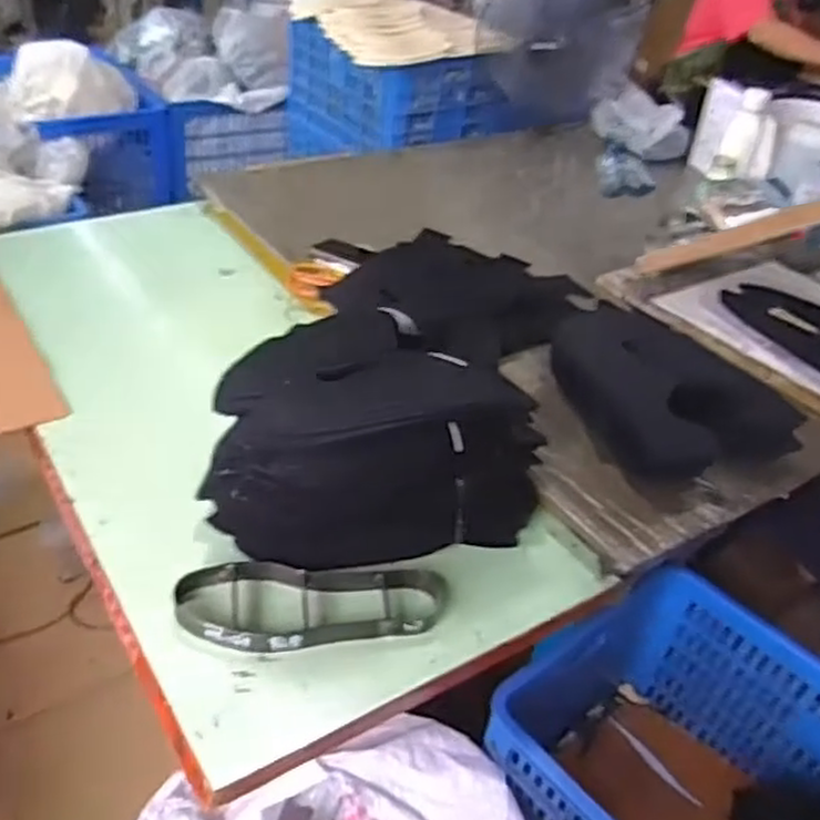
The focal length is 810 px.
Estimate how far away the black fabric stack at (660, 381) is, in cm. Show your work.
Opposite edges: (561, 321), (781, 457)
Actual span ≈ 36.9 cm
Span in pixels = √((781 − 561)² + (457 − 321)²) = 259 px
Distance from the camera = focal length × actual span / span in pixels = 810 × 36.9 / 259 = 115.4 cm
